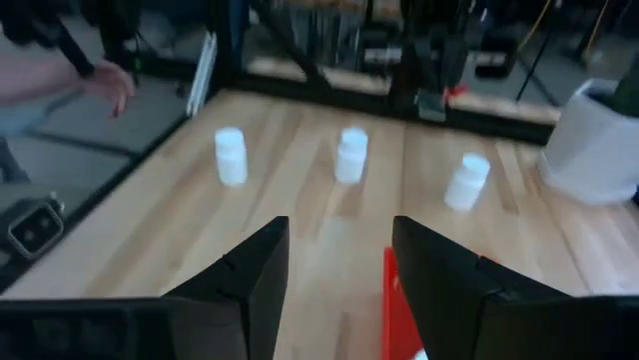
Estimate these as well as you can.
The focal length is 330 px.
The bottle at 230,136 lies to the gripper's left.
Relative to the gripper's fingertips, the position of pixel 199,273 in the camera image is lower.
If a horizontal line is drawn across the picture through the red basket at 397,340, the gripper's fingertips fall above it.
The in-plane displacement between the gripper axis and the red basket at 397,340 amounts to 6 cm right and 19 cm down.
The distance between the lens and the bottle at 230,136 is 42 cm.
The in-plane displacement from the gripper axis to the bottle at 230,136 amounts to 13 cm left and 4 cm down.
